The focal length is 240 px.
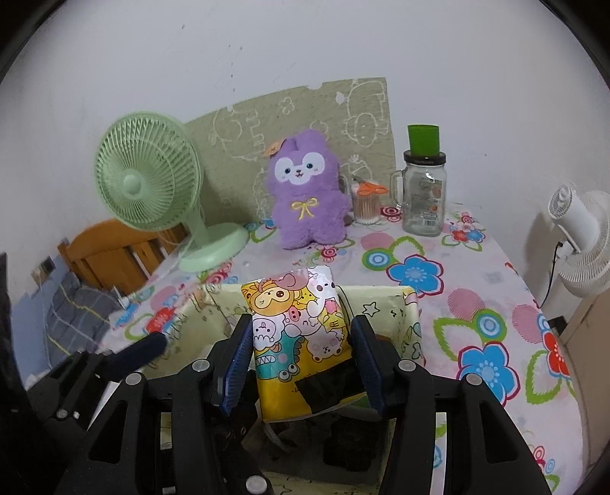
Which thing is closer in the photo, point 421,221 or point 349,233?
point 421,221

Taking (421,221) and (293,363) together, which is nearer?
(293,363)

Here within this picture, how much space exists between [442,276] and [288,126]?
0.388 m

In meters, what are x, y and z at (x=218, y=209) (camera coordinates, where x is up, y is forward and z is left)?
(0.128, 0.549, 0.212)

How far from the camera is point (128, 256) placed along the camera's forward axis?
66.7 cm

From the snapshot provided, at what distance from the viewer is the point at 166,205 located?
31.6cm

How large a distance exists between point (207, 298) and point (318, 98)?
0.402 metres

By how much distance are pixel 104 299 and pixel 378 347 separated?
41.75 inches

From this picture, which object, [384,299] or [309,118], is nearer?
[384,299]

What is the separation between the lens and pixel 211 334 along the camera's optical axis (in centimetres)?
21.2

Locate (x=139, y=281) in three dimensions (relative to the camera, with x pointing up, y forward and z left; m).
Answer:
(-0.081, 0.735, 0.622)

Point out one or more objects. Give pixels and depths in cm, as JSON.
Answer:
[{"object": "box", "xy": [397, 308], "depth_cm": 16.8}, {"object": "cartoon-print tissue pack", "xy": [301, 331], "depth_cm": 10.7}]

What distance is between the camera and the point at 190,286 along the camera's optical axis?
1.282 ft

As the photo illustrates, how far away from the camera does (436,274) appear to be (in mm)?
289

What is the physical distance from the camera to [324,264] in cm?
36.4

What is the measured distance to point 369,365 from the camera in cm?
8.0

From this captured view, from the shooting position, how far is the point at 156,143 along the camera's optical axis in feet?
0.848

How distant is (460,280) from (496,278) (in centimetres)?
6.2
